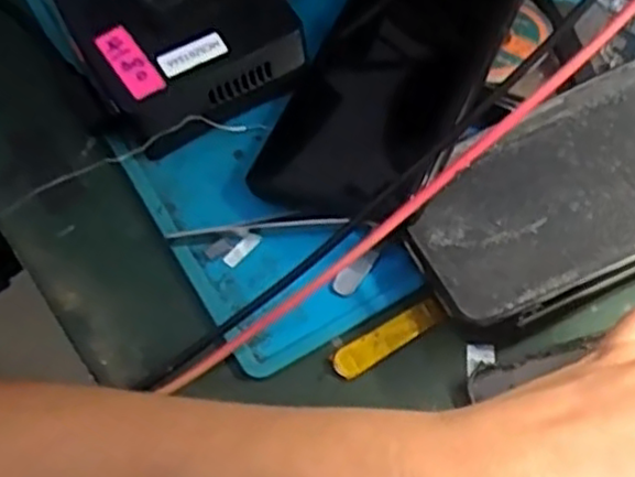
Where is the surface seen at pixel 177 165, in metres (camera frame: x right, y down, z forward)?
(-0.055, -0.028, 0.315)

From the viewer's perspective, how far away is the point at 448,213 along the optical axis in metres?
0.279

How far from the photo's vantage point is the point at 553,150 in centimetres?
28.7

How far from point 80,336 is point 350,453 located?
0.137 m

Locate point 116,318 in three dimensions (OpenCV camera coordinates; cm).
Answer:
(-7.4, 3.1, 28.8)

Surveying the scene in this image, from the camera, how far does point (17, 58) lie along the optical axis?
0.323m

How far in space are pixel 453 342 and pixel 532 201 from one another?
61 millimetres

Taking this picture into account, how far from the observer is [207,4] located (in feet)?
0.971

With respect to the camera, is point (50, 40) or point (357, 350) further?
point (50, 40)

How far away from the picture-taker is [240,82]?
0.305m

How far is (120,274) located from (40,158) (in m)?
0.063

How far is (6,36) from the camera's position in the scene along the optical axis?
330 mm

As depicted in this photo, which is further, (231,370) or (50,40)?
(50,40)

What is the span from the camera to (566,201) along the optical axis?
0.903 ft

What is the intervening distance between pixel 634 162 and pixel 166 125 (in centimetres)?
18.0

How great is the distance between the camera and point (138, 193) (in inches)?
11.97

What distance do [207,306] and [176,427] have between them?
0.248ft

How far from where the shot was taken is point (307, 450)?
0.634ft

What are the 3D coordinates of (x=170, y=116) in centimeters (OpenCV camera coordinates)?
(-5.5, -4.5, 29.9)

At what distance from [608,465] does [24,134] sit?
0.255m
